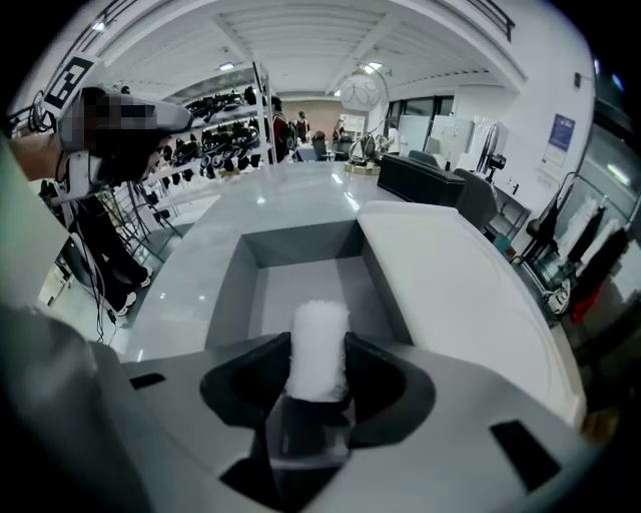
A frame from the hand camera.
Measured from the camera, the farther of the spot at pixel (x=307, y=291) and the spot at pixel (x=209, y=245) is the spot at pixel (x=209, y=245).
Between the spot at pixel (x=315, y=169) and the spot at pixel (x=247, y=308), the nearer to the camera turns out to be the spot at pixel (x=247, y=308).
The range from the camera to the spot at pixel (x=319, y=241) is 6.4 inches.
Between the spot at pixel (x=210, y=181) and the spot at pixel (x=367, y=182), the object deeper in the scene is the spot at pixel (x=210, y=181).
